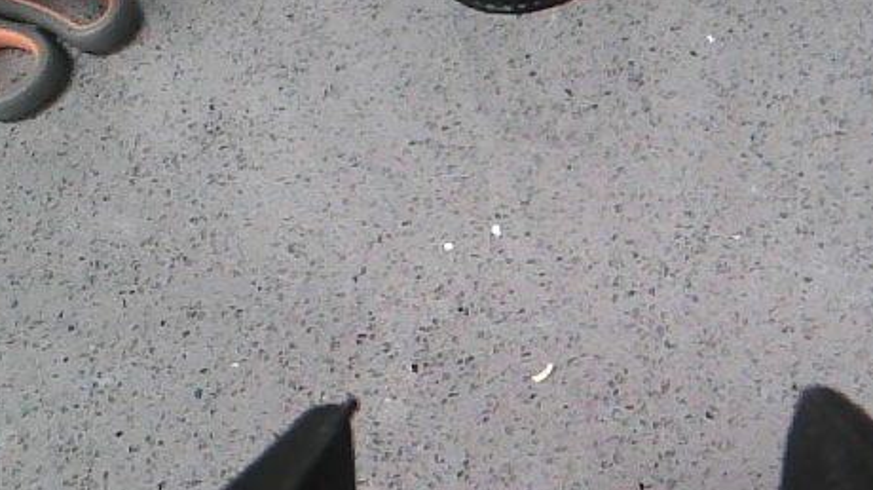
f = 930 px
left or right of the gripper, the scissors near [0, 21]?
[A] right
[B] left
[B]
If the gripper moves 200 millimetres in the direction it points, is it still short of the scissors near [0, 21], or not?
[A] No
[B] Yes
[B]
